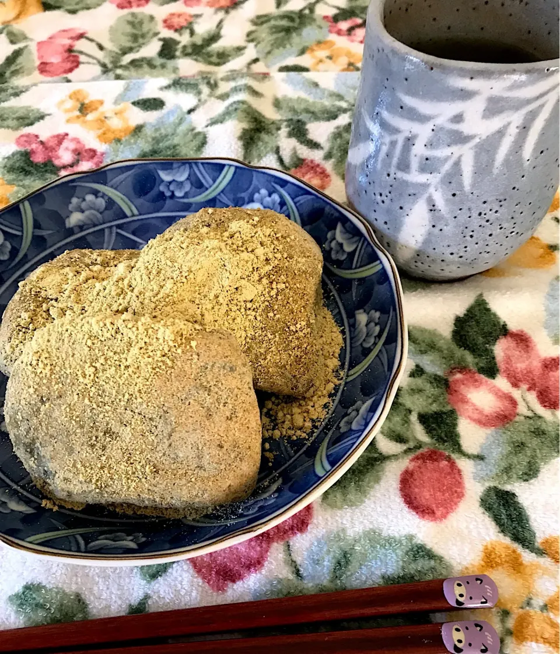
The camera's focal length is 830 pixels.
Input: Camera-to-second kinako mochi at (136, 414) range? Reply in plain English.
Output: Roughly 0.233 meters.
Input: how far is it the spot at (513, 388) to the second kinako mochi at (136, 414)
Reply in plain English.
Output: Estimated: 0.132 meters.
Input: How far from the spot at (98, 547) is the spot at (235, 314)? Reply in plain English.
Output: About 0.078 meters, straight-line.
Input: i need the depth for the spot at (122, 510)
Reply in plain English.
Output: Estimated at 0.247 meters.
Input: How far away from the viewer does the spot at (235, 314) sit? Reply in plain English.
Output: 0.251 meters, roughly.
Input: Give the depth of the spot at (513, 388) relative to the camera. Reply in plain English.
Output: It's about 0.287 meters away.
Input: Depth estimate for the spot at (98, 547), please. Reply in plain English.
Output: Maybe 0.234 meters.
